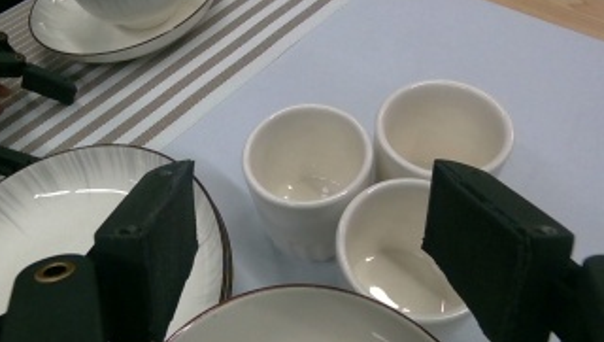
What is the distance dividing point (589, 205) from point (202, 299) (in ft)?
0.738

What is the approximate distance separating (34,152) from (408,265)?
28.5 cm

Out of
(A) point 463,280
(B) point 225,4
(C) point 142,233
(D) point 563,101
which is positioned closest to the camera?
(C) point 142,233

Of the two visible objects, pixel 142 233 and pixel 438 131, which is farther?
pixel 438 131

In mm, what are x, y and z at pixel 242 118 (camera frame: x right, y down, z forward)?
(-45, -40, 307)

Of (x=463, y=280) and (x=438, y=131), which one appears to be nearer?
(x=463, y=280)

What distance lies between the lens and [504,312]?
75 mm

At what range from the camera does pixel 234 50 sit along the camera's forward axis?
0.353 metres

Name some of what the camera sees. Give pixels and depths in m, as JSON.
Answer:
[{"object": "big plate", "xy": [21, 222], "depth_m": 0.248}]

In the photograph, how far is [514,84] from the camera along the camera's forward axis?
0.998ft

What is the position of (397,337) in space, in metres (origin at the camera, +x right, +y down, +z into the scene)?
(0.032, 0.056, 0.141)

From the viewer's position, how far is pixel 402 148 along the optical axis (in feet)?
0.796

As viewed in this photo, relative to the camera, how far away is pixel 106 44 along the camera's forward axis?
36.4 centimetres

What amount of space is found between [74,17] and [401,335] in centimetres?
40.6

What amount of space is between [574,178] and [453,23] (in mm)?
162

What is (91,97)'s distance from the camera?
13.20 inches

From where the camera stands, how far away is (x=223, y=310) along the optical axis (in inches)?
5.55

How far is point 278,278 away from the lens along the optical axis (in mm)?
235
